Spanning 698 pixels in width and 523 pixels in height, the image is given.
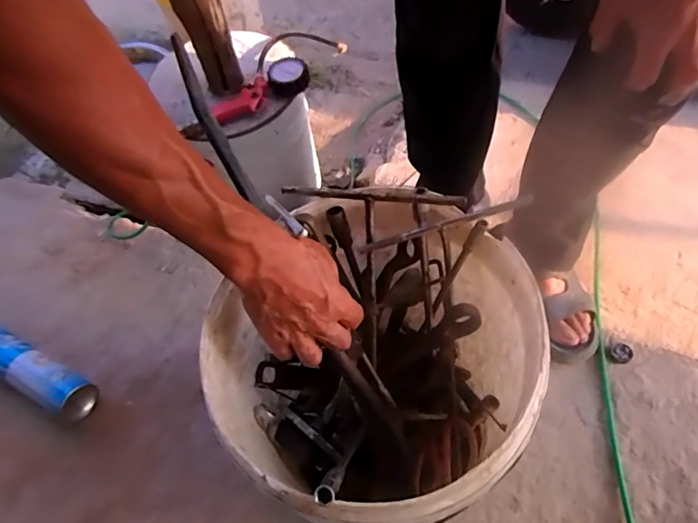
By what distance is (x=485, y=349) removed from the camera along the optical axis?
1.955 feet

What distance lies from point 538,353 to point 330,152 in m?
1.00

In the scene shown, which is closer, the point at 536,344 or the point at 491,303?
the point at 536,344

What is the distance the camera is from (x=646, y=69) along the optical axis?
0.46 m

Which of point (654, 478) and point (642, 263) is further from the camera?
point (642, 263)

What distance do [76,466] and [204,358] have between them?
501 mm

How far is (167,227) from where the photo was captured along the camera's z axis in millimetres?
327

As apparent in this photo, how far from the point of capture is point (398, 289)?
56.5 cm

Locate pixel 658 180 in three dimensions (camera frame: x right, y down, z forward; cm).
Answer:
(64.1, -16.8, 97.5)

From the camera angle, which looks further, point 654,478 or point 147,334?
point 147,334

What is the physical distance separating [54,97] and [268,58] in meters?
0.73

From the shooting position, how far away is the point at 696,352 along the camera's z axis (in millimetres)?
744

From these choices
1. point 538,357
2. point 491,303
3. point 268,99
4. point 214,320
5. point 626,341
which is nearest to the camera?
point 538,357

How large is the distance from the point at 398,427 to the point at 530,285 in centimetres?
24.2

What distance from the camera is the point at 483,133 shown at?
75.0 centimetres

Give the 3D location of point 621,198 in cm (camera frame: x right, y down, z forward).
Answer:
(54.7, -12.6, 94.4)

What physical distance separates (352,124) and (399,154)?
0.915 ft

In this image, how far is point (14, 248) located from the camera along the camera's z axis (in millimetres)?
1039

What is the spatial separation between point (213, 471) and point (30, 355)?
1.238 ft

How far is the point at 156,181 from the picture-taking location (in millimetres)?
300

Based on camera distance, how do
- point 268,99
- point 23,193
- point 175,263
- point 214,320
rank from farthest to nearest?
point 23,193, point 175,263, point 268,99, point 214,320

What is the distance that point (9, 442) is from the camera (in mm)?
786

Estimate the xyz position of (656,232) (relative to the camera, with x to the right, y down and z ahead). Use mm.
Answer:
(588, -56, 900)
